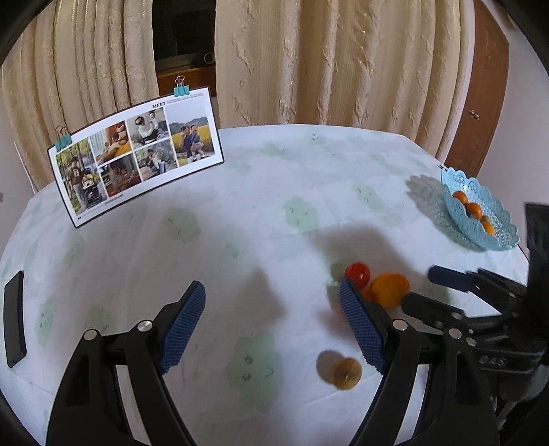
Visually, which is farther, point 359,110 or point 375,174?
point 359,110

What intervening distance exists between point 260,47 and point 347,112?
0.388 meters

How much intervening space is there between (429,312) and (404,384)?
9.5cm

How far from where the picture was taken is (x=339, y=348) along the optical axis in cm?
15.2

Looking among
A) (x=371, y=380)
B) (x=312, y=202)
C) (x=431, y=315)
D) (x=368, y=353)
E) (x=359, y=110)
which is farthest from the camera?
(x=359, y=110)

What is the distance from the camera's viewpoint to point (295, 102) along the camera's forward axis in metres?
0.655

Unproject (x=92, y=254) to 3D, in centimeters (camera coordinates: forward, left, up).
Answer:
(20.2, 23.8, -3.7)

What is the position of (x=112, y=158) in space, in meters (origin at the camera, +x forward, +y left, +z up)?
(0.238, 0.242, 0.103)

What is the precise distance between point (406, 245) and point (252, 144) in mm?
333

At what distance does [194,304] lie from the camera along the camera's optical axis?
0.096 metres

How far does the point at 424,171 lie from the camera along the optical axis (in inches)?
15.34

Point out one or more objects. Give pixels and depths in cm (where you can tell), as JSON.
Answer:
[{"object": "photo calendar", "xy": [137, 154], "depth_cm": 26.2}, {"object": "light blue lattice bowl", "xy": [497, 233]}, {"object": "small brown fruit", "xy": [347, 373], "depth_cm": 12.0}, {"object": "tomato", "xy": [358, 271], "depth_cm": 18.5}]

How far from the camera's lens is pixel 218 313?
0.172 metres

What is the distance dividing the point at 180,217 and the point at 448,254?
374mm

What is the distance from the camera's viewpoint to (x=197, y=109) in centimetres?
29.0

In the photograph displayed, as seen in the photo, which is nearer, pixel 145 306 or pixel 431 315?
pixel 431 315

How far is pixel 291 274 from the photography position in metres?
0.204

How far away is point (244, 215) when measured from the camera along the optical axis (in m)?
0.261
